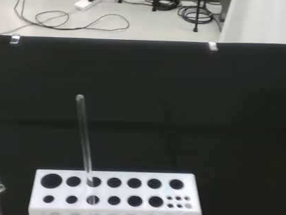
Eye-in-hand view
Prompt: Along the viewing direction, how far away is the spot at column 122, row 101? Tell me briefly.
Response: 89.2 cm from the camera.

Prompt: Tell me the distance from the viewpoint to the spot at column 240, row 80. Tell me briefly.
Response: Around 99.4 cm.

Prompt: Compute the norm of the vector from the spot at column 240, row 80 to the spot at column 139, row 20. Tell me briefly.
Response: Roughly 196.2 cm.

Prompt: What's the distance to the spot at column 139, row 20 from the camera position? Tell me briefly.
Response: It's roughly 287.0 cm from the lens.

